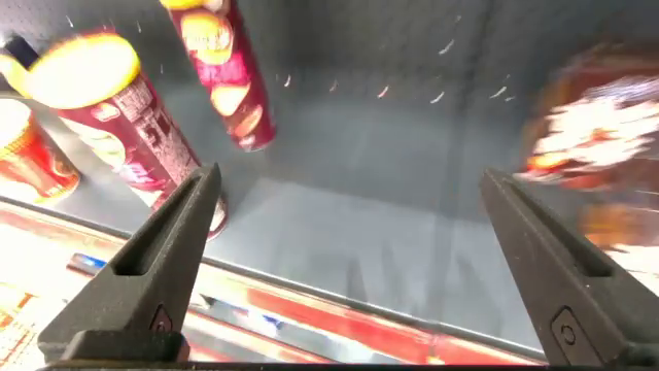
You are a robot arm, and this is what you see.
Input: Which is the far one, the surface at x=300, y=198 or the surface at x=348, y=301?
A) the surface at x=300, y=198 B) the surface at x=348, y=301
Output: A
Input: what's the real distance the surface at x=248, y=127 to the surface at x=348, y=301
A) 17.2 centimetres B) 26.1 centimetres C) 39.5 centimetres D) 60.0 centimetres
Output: B
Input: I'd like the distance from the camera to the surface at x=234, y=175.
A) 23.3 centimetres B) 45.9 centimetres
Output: B
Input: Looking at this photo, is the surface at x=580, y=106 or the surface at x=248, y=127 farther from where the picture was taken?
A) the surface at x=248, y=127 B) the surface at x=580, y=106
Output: A
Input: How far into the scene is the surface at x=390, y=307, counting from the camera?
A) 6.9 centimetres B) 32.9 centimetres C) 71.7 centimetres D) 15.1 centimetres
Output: B
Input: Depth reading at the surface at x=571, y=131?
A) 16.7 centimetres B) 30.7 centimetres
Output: B
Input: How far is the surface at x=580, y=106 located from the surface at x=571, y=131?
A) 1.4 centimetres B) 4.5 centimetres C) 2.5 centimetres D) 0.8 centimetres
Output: C
